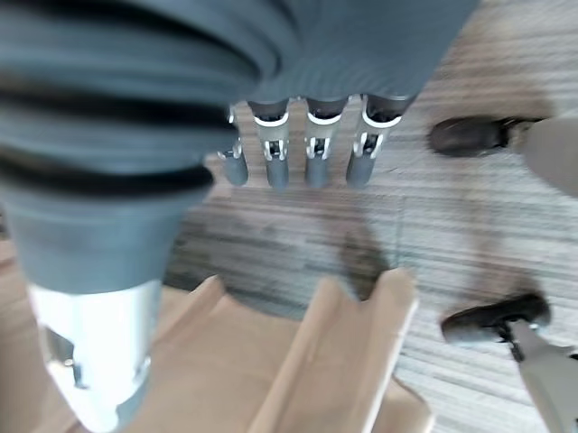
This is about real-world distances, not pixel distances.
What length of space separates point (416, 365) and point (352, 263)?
0.261 meters

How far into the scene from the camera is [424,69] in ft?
0.264

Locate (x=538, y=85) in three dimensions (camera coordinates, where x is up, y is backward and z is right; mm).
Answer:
(224, -439, 406)

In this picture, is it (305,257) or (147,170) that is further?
(305,257)

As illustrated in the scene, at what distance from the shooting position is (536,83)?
439 mm

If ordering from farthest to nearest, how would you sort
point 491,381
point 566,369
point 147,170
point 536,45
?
point 491,381
point 536,45
point 566,369
point 147,170

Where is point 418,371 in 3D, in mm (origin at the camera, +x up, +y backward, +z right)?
(-308, -628, 312)

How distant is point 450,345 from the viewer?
23.07 inches

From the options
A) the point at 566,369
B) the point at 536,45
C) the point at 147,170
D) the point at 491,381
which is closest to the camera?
the point at 147,170

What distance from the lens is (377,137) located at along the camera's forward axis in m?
0.133

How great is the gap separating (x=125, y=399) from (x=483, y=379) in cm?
71.0

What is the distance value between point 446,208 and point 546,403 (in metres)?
0.317

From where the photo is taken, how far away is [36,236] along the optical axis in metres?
0.061

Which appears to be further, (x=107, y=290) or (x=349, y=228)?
(x=349, y=228)

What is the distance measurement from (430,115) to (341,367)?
441 millimetres

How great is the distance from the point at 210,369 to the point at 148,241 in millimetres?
373

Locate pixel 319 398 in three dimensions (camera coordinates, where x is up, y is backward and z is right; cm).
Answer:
(-19.4, -33.1, 5.0)

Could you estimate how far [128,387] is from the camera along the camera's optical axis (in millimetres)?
96

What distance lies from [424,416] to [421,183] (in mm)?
377

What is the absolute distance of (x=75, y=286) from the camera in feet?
0.229

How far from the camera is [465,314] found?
549 mm

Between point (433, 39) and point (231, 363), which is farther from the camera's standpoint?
point (231, 363)

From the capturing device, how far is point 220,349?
420 millimetres
